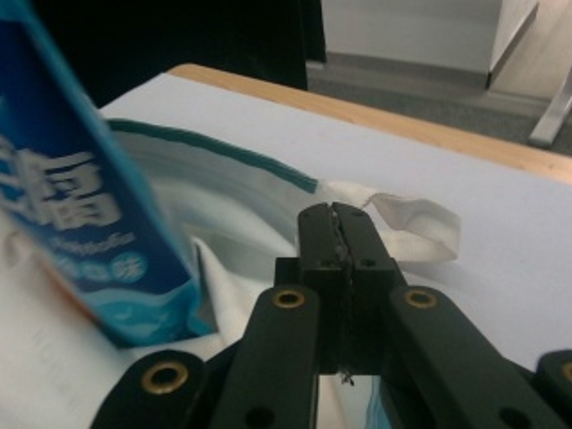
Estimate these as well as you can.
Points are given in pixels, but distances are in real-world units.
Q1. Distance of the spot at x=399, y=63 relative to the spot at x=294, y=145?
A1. About 1464 millimeters.

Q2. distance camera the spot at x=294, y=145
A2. About 393 millimeters.

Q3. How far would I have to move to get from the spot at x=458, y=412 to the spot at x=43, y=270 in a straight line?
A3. About 274 millimeters.

